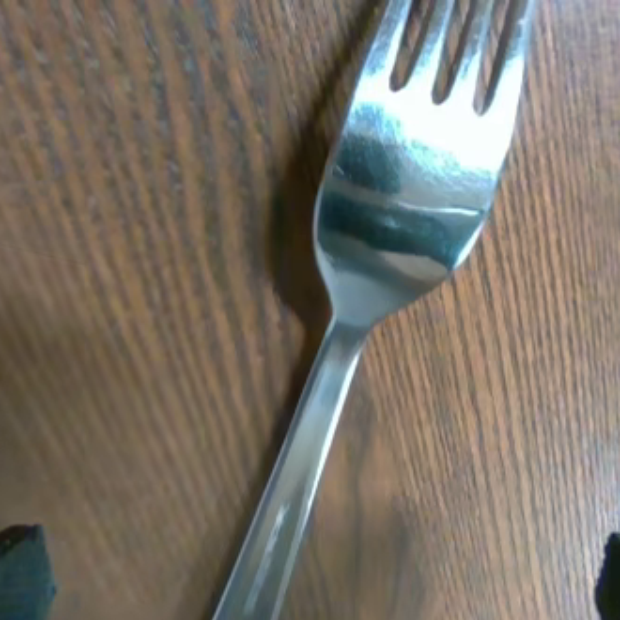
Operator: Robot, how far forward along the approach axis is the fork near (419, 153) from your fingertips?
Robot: 2.3 centimeters
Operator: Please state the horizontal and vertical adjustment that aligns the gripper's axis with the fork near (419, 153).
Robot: 1.5 centimeters to the right, 5.8 centimeters up
